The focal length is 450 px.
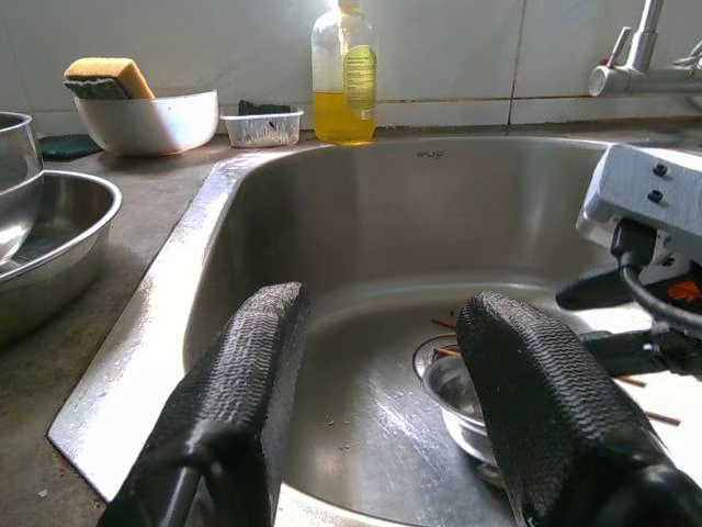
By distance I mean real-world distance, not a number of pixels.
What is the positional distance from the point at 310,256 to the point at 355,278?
0.247 feet

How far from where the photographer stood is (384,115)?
536 mm

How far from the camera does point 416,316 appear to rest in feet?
1.727

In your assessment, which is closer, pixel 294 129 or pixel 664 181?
pixel 664 181

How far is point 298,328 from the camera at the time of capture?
87mm

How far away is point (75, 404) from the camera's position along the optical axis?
12.9 centimetres

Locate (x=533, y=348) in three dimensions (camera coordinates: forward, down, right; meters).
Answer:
(0.071, 0.014, 0.028)

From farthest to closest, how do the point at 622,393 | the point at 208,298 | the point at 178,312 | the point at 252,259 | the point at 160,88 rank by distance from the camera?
the point at 160,88, the point at 252,259, the point at 208,298, the point at 178,312, the point at 622,393

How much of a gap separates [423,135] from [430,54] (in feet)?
0.312

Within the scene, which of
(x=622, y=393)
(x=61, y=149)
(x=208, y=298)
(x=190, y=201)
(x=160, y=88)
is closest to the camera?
(x=622, y=393)

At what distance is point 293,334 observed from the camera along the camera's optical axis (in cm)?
8.2

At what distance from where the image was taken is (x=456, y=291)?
21.73 inches

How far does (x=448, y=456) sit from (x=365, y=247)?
0.812 ft

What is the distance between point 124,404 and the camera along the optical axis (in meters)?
0.129

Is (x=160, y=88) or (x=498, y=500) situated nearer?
(x=498, y=500)

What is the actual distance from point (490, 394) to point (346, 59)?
1.393ft

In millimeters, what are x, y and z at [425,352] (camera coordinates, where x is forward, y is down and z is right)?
(471, 94, 74)

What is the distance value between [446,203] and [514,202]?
8.0cm

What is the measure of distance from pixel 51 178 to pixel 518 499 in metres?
0.267

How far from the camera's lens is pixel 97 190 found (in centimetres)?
22.8

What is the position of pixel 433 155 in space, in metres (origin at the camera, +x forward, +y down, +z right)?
(0.504, -0.121, 0.089)

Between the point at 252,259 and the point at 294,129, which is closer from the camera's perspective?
the point at 252,259

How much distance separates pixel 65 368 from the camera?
14.5 cm
